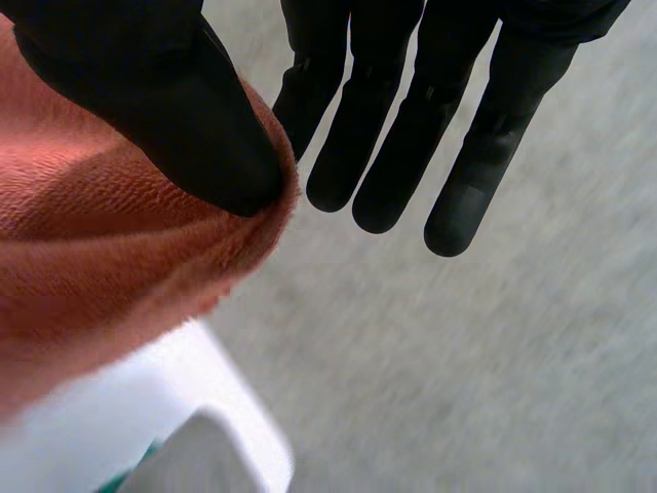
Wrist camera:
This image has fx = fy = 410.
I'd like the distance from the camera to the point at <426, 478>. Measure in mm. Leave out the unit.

700

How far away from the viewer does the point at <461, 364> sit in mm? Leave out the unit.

672

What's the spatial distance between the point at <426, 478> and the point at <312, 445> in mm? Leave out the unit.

206

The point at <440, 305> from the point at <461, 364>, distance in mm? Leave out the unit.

105

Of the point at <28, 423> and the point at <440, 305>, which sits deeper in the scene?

point at <440, 305>

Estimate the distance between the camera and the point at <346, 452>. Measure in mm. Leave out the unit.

717

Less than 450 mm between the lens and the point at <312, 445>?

nope

